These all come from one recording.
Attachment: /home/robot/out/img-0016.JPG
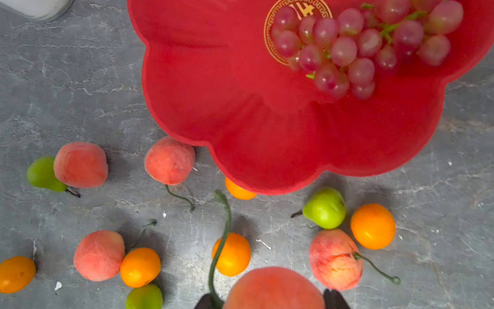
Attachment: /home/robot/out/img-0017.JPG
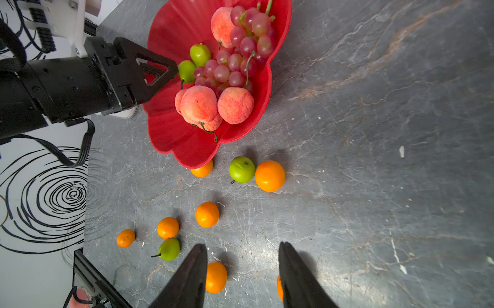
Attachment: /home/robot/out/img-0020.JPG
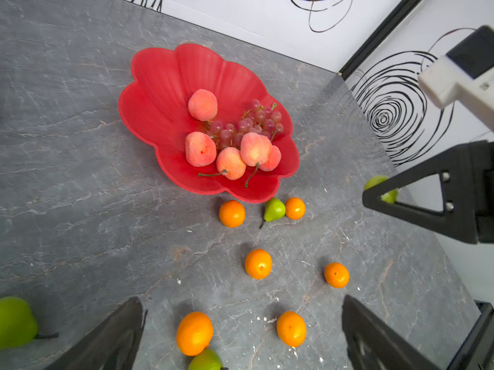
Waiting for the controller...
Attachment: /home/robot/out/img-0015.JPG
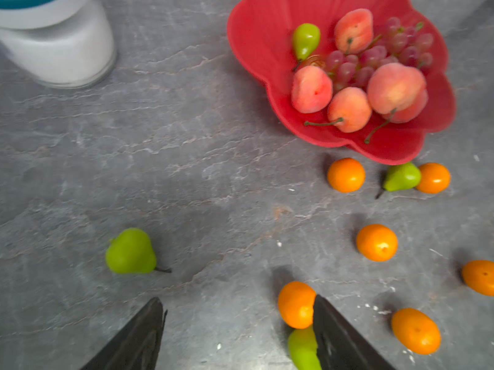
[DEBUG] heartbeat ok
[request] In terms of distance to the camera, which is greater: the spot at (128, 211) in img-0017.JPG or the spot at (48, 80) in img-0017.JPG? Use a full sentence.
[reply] Seen from the camera, of the spot at (128, 211) in img-0017.JPG and the spot at (48, 80) in img-0017.JPG the further one is the spot at (128, 211) in img-0017.JPG.
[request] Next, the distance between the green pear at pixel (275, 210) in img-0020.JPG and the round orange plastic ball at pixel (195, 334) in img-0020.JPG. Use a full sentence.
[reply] The 3D distance between the green pear at pixel (275, 210) in img-0020.JPG and the round orange plastic ball at pixel (195, 334) in img-0020.JPG comes to 16.5 cm.
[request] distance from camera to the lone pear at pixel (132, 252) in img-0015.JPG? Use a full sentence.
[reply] Measured from the camera, the lone pear at pixel (132, 252) in img-0015.JPG is 14.2 cm away.
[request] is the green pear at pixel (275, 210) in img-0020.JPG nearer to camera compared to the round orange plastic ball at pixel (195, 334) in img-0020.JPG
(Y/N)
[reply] N
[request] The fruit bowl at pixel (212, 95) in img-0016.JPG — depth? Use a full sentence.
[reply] The fruit bowl at pixel (212, 95) in img-0016.JPG lies at roughly 22.8 cm from the camera.
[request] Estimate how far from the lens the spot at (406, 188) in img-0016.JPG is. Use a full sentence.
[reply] Along the camera's viewing axis, the spot at (406, 188) in img-0016.JPG is 19.9 cm out.
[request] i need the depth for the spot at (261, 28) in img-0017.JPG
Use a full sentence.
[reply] From the look of it, the spot at (261, 28) in img-0017.JPG is 16.3 cm from the camera.
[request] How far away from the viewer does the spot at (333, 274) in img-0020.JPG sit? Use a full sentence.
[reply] Seen from the camera, the spot at (333, 274) in img-0020.JPG lies at a depth of 29.2 cm.
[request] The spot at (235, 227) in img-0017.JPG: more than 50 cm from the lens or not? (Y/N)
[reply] N
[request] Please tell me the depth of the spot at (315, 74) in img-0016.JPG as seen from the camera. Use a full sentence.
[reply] In camera coordinates, the spot at (315, 74) in img-0016.JPG has a depth of 18.9 cm.
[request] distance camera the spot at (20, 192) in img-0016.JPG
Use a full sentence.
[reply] In camera coordinates, the spot at (20, 192) in img-0016.JPG has a depth of 31.0 cm.
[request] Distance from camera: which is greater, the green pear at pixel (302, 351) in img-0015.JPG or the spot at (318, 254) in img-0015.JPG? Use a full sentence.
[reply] When the green pear at pixel (302, 351) in img-0015.JPG and the spot at (318, 254) in img-0015.JPG are compared by camera distance, the farther is the spot at (318, 254) in img-0015.JPG.
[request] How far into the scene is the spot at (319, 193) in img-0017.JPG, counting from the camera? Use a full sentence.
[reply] The spot at (319, 193) in img-0017.JPG sits 17.6 cm from the camera.
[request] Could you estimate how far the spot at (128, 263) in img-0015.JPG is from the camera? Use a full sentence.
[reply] The spot at (128, 263) in img-0015.JPG is at a depth of 14.1 cm.
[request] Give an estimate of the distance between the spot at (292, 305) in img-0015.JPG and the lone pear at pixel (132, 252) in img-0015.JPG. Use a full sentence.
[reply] The actual distance between the spot at (292, 305) in img-0015.JPG and the lone pear at pixel (132, 252) in img-0015.JPG is close to 12.3 cm.
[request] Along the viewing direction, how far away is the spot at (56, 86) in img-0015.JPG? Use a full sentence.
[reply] Measured from the camera, the spot at (56, 86) in img-0015.JPG is 18.0 cm away.
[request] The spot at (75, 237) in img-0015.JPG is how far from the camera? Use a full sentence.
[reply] The camera sees the spot at (75, 237) in img-0015.JPG at a depth of 16.0 cm.
